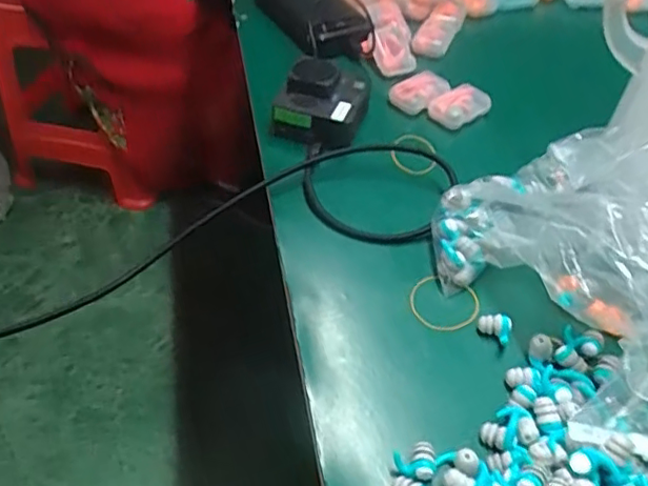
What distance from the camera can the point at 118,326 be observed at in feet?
4.047

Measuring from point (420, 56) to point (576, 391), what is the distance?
38.2 centimetres

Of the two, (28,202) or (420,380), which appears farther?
(28,202)

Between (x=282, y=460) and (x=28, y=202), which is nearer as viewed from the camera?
(x=282, y=460)

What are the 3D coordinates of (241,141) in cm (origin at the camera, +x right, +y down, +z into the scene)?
(-17.8, -21.8, 127.5)

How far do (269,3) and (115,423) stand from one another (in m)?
0.802

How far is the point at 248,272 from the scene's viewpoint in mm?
1316

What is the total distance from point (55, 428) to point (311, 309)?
0.889 meters

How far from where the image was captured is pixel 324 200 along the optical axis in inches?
19.59

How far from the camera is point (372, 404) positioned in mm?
358

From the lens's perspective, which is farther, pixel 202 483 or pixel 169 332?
pixel 169 332

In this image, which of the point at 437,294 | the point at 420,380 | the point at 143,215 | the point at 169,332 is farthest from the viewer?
the point at 143,215

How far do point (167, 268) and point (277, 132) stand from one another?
0.803 meters

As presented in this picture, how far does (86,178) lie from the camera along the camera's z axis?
147.7 centimetres

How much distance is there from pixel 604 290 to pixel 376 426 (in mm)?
155

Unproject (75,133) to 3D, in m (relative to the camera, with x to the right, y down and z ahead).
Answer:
(-0.581, -0.257, 1.364)

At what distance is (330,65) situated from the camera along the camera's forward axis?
1.736 feet

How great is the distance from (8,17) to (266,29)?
91.8 centimetres

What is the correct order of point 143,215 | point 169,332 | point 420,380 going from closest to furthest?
point 420,380, point 169,332, point 143,215

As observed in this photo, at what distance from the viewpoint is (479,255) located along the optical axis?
1.360 ft

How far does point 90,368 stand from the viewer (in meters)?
1.137

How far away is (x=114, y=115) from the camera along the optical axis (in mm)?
1273

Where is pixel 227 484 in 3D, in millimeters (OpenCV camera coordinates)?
(-166, 416, 1020)
